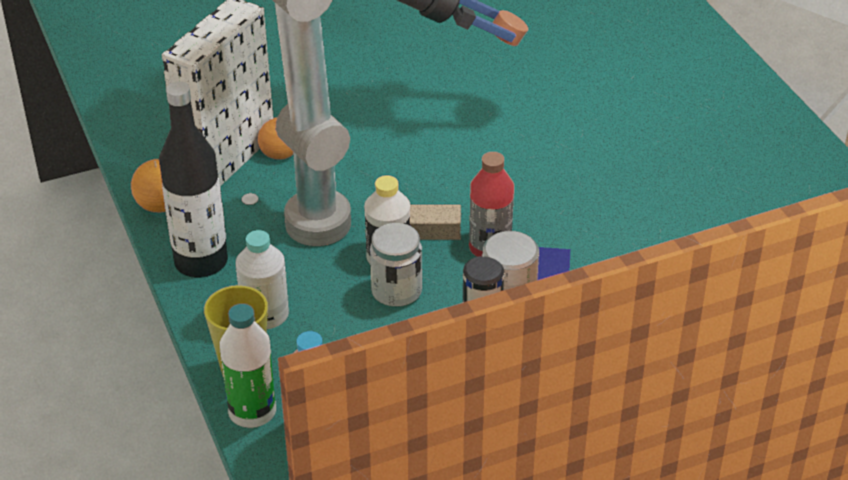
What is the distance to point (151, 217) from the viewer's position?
233.8 cm

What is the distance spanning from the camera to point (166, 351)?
3.202 metres

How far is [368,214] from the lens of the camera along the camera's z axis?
2201mm

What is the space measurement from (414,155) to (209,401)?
560 mm

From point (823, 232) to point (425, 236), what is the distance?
81.3 centimetres

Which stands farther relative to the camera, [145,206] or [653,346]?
[145,206]

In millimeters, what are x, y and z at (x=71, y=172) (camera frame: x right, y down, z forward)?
(-787, -151, 3598)

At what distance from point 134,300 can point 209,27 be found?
114.9 cm

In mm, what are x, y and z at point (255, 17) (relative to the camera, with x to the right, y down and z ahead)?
(-241, -319, 2309)

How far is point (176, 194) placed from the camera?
2144mm

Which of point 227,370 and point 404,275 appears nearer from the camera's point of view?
point 227,370

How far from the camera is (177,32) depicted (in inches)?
105.42

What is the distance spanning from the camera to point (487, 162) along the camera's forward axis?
2.177m

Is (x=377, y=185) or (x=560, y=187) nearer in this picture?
(x=377, y=185)

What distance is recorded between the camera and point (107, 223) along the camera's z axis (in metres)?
3.483

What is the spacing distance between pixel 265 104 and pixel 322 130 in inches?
11.28

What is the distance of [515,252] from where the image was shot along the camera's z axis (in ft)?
6.951

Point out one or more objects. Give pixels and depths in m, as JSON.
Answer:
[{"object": "bottle", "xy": [191, 191], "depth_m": 2.138}]
